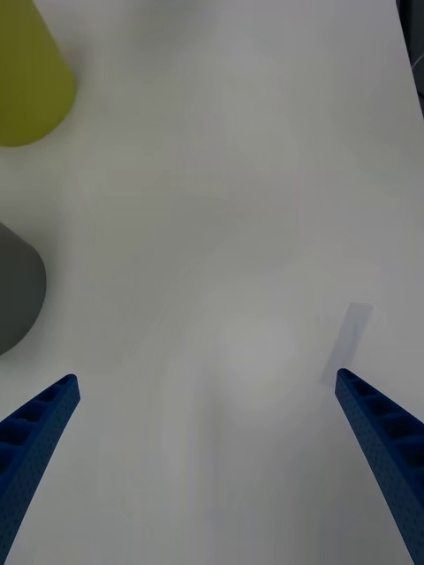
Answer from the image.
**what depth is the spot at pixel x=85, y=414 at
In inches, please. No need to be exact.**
14

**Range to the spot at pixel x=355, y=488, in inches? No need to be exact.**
11

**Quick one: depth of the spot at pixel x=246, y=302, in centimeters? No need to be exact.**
36

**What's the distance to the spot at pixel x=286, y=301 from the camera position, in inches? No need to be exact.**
14

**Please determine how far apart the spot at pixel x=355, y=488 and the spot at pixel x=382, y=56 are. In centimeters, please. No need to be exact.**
48

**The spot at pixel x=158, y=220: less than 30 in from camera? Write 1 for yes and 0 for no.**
1

